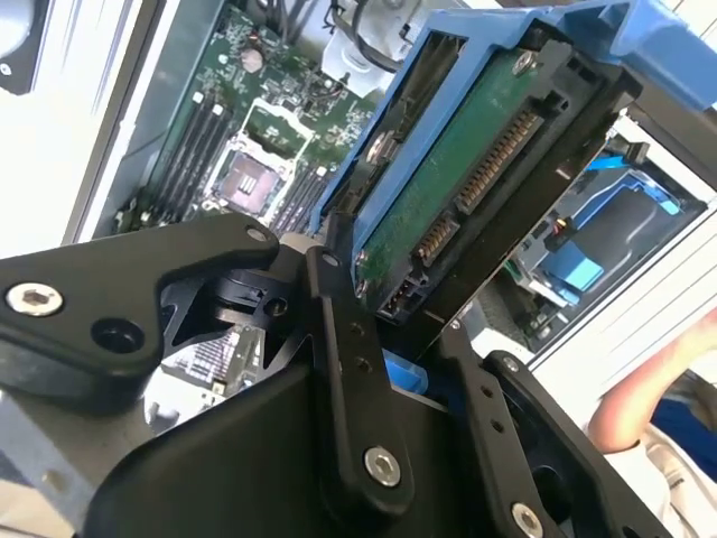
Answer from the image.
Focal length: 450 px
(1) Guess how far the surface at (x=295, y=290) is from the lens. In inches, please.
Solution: ~4.3 in.
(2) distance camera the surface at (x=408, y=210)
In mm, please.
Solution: ~123 mm.
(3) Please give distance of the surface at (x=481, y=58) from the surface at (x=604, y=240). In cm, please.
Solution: ~36.7 cm.
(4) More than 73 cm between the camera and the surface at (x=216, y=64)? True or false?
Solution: False.
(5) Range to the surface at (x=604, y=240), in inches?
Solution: ~16.4 in.
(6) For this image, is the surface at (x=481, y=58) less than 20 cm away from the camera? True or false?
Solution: True.
